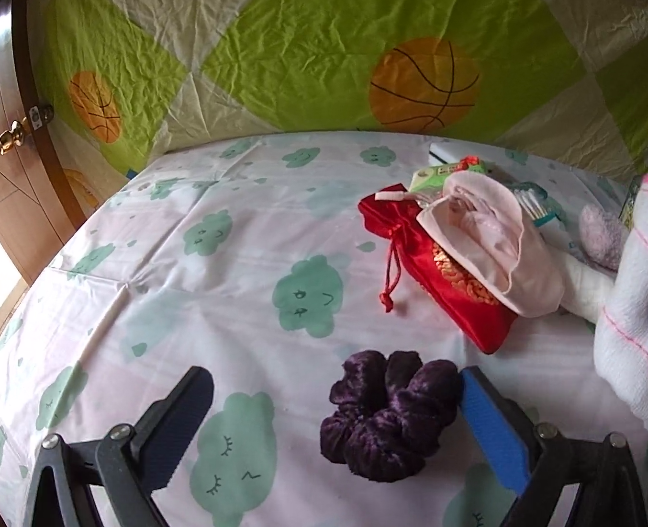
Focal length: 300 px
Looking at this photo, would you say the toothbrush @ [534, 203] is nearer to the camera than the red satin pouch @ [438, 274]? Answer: No.
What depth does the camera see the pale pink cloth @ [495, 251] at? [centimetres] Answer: 13.4 centimetres.
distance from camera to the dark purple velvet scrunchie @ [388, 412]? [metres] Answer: 0.100 metres.
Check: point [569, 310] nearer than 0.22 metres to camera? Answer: Yes.
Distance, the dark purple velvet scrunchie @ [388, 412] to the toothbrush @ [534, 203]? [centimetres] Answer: 21.0 centimetres.
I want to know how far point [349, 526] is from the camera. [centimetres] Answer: 8.4 centimetres.
